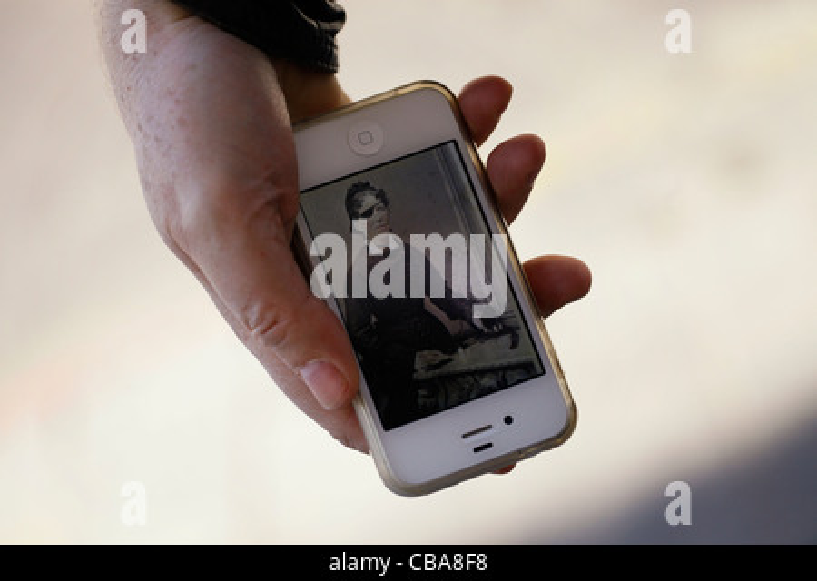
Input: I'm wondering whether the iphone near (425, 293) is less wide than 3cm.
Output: no
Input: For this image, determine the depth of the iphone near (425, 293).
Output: 17.1in
